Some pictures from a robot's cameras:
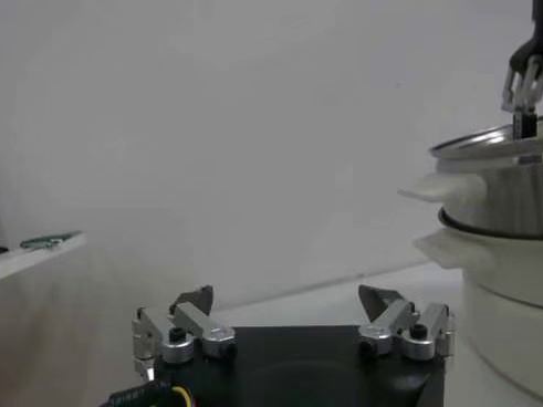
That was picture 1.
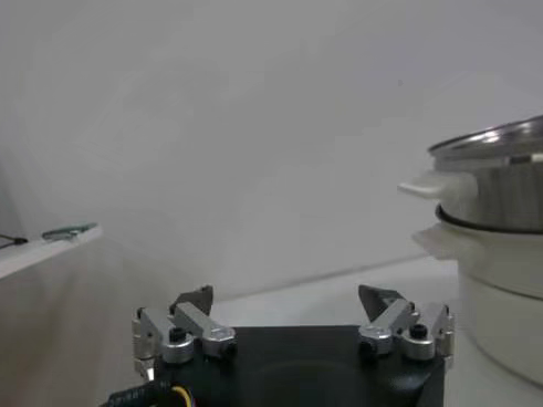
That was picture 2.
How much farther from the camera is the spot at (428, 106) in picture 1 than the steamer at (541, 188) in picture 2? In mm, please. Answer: 364 millimeters
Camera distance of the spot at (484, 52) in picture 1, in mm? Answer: 616 millimeters
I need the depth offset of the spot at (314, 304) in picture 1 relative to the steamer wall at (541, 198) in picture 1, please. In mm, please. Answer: 353 millimeters
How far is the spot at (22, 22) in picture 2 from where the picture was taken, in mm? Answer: 677 millimeters
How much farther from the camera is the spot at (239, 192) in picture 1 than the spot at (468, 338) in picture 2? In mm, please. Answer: 261 millimeters
